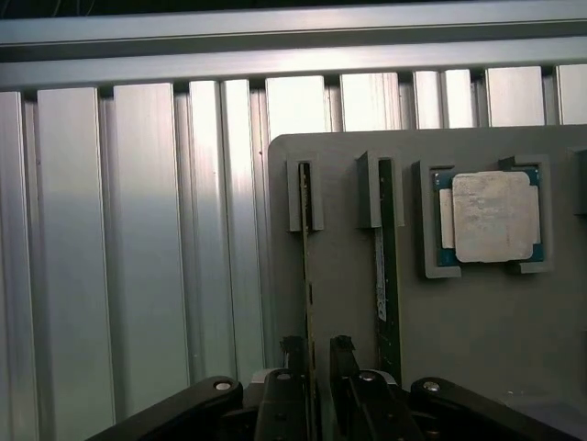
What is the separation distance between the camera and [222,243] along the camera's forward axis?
191 mm

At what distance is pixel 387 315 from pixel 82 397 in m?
0.162

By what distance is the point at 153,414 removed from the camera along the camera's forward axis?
0.274ft

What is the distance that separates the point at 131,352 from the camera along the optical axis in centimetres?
18.8

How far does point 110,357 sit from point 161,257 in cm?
5.9

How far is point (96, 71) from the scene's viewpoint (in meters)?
0.190

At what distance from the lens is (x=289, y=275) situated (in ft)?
0.606

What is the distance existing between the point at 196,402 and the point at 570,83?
24.0 centimetres

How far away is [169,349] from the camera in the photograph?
188mm

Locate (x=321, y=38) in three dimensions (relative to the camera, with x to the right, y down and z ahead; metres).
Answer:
(0.016, -0.102, 0.195)

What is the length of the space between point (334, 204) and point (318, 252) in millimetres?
25

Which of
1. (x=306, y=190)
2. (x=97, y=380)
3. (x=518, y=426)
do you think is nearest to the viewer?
(x=518, y=426)

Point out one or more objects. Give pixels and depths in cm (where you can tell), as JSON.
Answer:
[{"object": "slatted counter", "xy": [137, 257], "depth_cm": 18.9}, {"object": "ram", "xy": [304, 265]}, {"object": "grey holder", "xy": [476, 340], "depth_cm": 18.4}]

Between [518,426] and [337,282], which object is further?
[337,282]

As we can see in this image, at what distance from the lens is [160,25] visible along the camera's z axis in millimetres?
189

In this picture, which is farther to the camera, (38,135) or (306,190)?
(38,135)

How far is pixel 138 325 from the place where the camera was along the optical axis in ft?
0.617

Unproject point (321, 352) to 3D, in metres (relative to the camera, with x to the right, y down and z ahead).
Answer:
(0.015, 0.064, 0.181)
